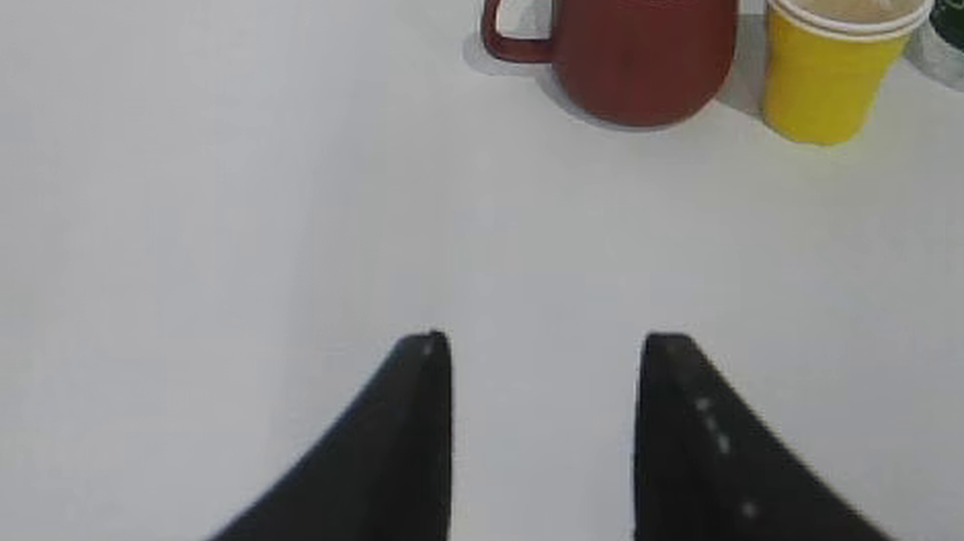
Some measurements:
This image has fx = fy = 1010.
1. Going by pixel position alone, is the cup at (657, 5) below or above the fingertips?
above
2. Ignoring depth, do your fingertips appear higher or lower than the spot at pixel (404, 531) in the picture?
higher
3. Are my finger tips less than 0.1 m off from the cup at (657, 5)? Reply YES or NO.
NO
